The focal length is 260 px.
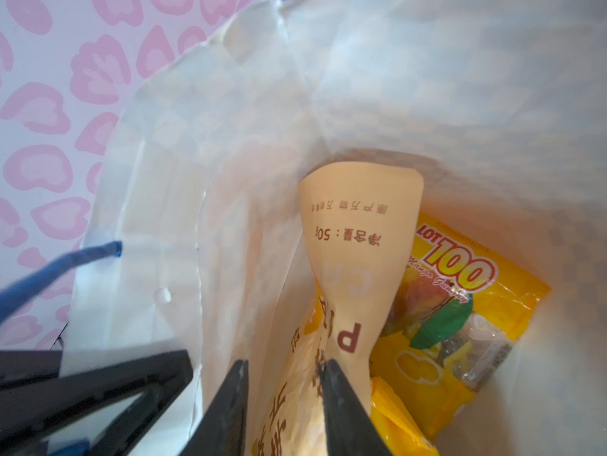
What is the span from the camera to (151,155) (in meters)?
0.100

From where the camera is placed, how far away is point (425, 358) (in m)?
0.241

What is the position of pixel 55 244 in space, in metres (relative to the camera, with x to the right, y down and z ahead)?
(-0.398, 0.025, 0.376)

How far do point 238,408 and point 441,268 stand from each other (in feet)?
0.766

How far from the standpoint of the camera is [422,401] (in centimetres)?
23.5

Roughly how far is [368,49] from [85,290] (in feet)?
0.433

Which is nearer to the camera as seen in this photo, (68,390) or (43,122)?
(68,390)

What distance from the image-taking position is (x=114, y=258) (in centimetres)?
9.4

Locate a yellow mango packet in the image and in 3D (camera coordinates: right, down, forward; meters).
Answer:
[481,315], at (0.151, 0.071, 0.232)

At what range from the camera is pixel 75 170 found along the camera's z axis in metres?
0.354

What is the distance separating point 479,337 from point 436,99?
0.207 m

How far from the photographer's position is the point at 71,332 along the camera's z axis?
0.086m

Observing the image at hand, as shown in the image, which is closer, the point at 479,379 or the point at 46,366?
the point at 46,366

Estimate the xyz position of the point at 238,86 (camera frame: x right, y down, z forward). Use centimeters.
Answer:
(-2.7, -5.5, 10.4)

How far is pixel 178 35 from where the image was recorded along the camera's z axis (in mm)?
381

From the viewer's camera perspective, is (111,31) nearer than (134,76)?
Yes

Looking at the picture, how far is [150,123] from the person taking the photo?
0.096m

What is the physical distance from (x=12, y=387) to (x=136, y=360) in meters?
0.036
